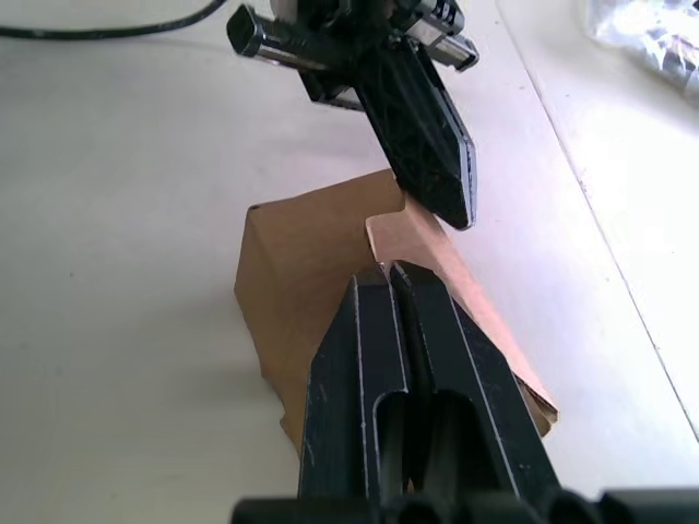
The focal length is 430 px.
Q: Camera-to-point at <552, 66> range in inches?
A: 13.6 inches
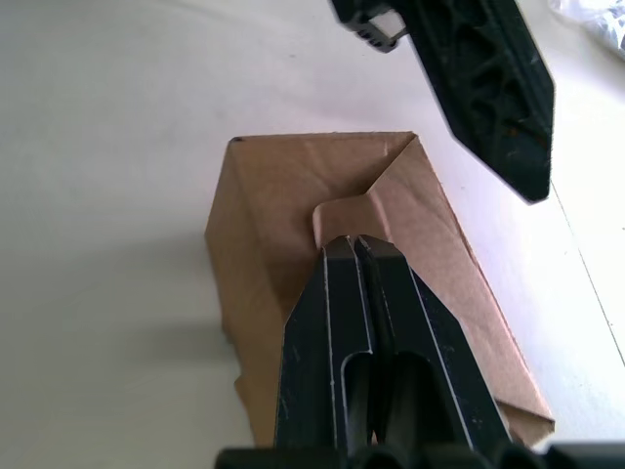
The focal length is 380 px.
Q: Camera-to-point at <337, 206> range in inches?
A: 4.3 inches
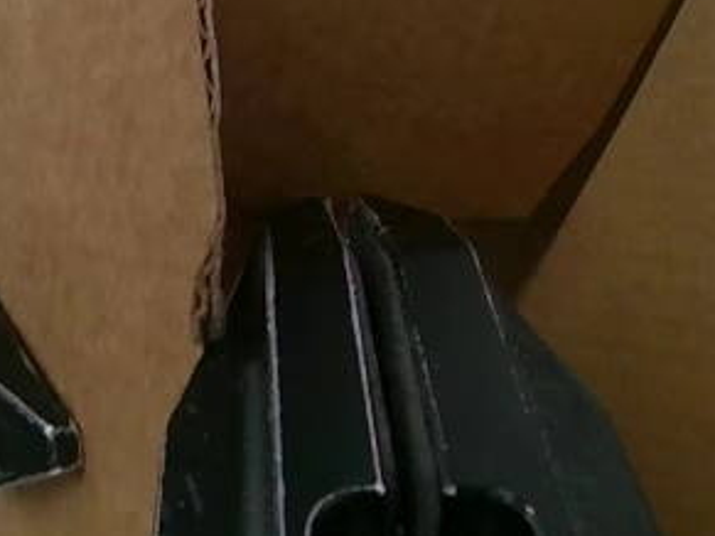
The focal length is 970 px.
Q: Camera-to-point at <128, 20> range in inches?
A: 3.0 inches
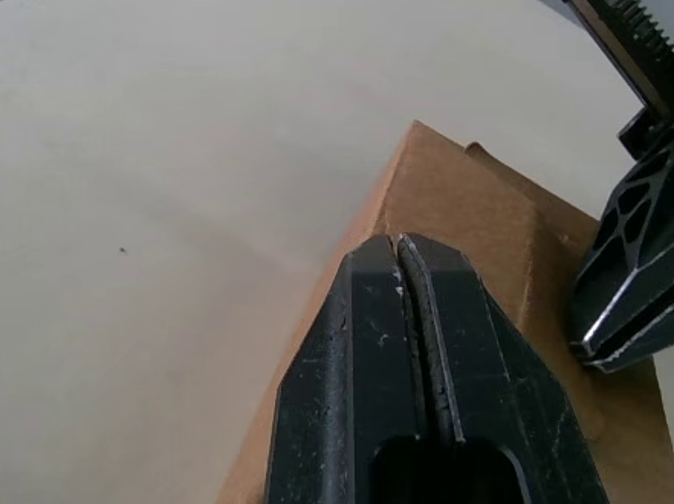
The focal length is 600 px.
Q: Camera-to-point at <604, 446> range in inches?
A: 4.2 inches
